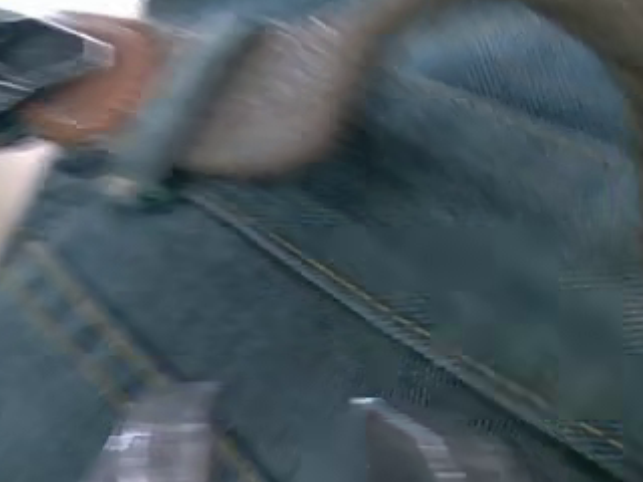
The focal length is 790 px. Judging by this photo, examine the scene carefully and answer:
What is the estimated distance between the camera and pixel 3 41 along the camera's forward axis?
171 mm

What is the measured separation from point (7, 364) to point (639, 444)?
10.6cm

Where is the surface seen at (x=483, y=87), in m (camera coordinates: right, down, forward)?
(0.025, -0.024, 0.131)

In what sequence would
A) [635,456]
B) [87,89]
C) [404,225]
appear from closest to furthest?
[635,456] → [404,225] → [87,89]

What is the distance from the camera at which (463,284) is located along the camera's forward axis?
0.121 metres

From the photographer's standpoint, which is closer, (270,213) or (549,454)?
(549,454)

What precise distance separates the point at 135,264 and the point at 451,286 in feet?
0.189

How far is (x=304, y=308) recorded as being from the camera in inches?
5.11

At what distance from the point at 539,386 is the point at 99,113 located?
0.110 m

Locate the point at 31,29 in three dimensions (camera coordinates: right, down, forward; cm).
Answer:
(-6.4, -4.7, 17.2)

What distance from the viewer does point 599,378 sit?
0.106m

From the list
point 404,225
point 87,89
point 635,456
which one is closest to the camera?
point 635,456

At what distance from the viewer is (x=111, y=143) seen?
6.38 inches

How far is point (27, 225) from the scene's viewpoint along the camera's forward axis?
19.9cm

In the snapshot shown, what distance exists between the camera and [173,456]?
2.85 inches

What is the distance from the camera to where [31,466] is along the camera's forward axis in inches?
5.16

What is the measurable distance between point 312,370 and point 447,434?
4.2 cm

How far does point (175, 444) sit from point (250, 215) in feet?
0.231

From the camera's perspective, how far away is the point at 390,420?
91mm

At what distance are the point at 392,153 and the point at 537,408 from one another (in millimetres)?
48

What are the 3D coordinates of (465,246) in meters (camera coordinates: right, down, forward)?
(0.021, 0.001, 0.123)

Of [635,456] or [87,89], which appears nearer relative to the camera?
[635,456]

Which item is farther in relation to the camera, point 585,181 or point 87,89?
point 87,89
